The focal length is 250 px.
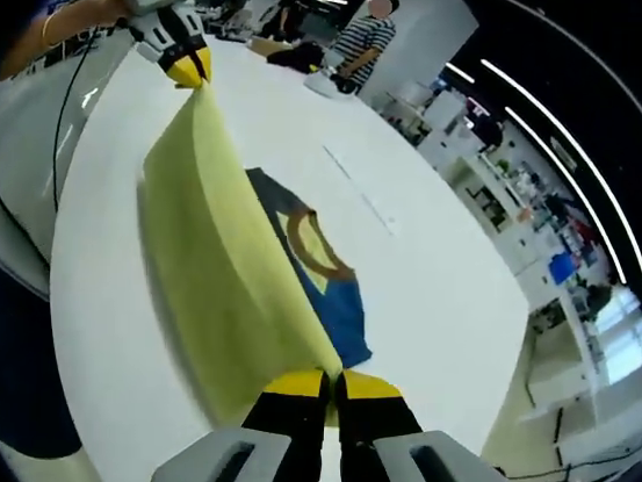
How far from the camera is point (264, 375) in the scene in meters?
0.127

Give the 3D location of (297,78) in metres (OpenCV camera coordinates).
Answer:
(-0.107, -0.729, 0.926)

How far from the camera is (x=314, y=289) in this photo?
0.308 metres

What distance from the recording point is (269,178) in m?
0.402

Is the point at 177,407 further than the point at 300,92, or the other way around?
the point at 300,92

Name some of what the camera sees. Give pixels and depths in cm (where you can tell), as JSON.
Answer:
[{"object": "yellow sheet", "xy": [213, 261], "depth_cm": 14.6}, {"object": "striped shirt", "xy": [363, 41]}]

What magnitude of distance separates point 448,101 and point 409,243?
7.149 ft

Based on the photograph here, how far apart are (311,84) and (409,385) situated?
3.453 feet

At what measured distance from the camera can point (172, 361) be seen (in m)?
0.184

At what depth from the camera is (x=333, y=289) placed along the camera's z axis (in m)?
0.322

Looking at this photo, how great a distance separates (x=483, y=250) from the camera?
67.6cm

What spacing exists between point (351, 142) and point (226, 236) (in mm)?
619

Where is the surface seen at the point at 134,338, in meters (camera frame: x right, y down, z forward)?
(-0.185, 0.092, 0.176)

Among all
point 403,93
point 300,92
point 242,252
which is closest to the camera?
point 242,252

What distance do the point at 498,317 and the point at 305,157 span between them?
600 millimetres

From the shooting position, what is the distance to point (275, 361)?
12.2 centimetres

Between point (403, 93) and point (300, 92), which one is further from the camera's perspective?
point (403, 93)

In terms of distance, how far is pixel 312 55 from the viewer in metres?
0.990
